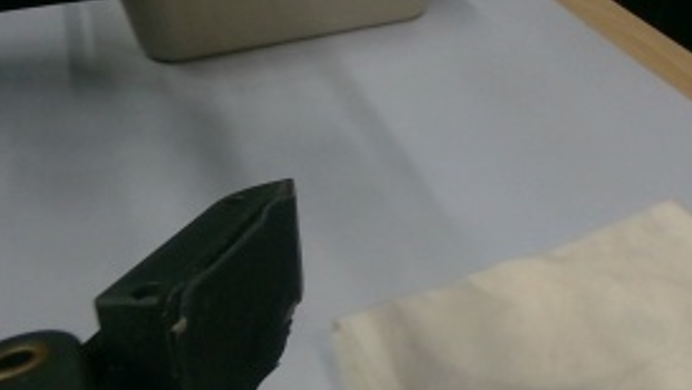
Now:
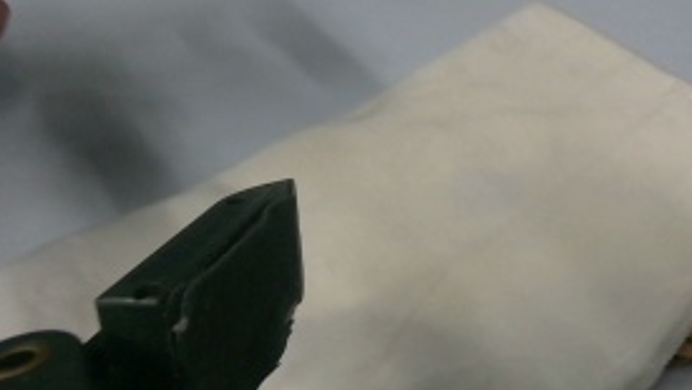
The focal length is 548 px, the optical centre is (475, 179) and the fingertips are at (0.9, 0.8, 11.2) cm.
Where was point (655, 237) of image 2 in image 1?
out of view
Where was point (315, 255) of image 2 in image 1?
[541, 348]
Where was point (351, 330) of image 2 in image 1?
out of view
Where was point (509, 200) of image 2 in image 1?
[661, 339]
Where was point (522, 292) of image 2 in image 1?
out of view
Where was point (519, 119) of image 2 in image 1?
[664, 284]
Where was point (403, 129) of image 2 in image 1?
[590, 274]
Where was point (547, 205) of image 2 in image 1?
[684, 347]
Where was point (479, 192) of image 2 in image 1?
[641, 329]
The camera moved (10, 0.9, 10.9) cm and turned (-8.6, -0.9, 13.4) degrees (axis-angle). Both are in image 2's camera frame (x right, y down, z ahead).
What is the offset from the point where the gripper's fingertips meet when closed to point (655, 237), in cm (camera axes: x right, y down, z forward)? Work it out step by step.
In image 1: out of view, so can't triangulate
Estimated depth ≈ 16.1 cm
Right of the camera = (x − centre x) × depth / focal length = (655 − 475) × 16.1 / 548 = 5.3 cm
Down from the camera = (y − centre y) × depth / focal length = (237 − 179) × 16.1 / 548 = 1.7 cm
From the fingertips = (right, down, depth) − fingertips = (5.3, 1.7, 16.1) − (0.9, 0.8, 11.2) = (4.4, 0.9, 4.9) cm
Is that point where the fingertips would close? no
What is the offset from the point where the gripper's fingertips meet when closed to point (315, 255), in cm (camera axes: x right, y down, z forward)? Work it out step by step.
In image 1: (541, 348)
Lens distortion: small
With the camera's turn undone = (541, 348) rotated by (8.6, 0.9, -13.4) degrees = (574, 242)
Disparity in x = 574 − 315 = 259 px
Pixels from centre = 574 − 475 = 99 px
Depth = (focal length × move right − pixels from centre × move ahead) / disparity = (548 × 10 − 99 × 10.9) / 259 = (5480 − 1079.1) / 259 = 4400.9 / 259 = 17.0 cm
Right of the camera = (x − centre x) × depth / focal length = (315 − 475) × 17.0 / 548 = -5.0 cm
Down from the camera = (y − centre y) × depth / focal length = (255 − 179) × 17.0 / 548 = 2.4 cm
From the fingertips = (right, down, depth) − fingertips = (-5.0, 2.4, 17.0) − (0.9, 0.8, 11.2) = (-5.9, 1.6, 5.8) cm
Is that point where the fingertips would close? no
